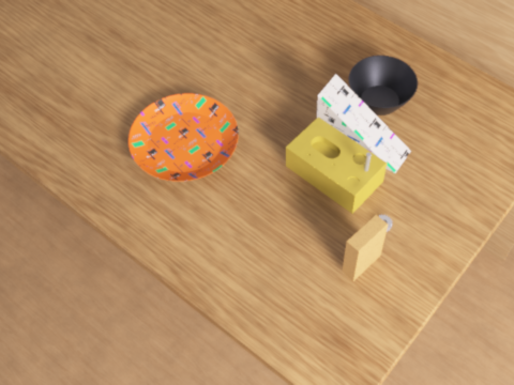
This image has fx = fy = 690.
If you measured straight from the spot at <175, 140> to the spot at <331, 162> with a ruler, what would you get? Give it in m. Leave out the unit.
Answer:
0.308
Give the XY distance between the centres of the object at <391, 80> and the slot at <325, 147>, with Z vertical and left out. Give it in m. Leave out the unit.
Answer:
0.194
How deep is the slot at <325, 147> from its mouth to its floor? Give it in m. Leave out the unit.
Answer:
0.016
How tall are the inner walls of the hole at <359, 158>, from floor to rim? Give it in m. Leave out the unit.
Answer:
0.005
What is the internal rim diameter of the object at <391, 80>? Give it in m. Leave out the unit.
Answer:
0.128
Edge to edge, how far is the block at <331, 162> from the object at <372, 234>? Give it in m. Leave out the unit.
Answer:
0.070
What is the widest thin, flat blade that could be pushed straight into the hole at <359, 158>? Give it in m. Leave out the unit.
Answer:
0.024
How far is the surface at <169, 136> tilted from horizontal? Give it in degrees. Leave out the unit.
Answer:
0
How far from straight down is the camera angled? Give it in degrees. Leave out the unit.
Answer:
32
